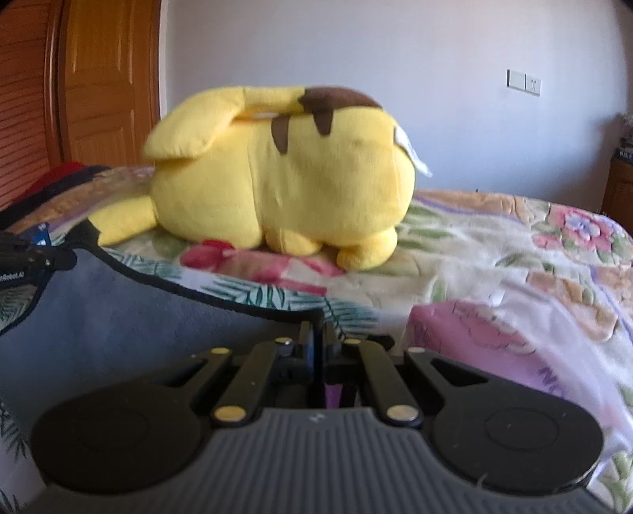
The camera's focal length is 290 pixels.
Operator: the surface at x=285, y=121 or the surface at x=411, y=228 nearer to camera
Robot: surface at x=285, y=121
Operator: the surface at x=429, y=285 or the surface at x=141, y=37 nearer to camera
Robot: surface at x=429, y=285
Operator: Need depth of the surface at x=187, y=172 from the camera. [millimeters] Just the number.
Robot: 333
Operator: Tell me the distance from the viewpoint to the surface at x=562, y=284. [millimeters] Just the number.
Robot: 295
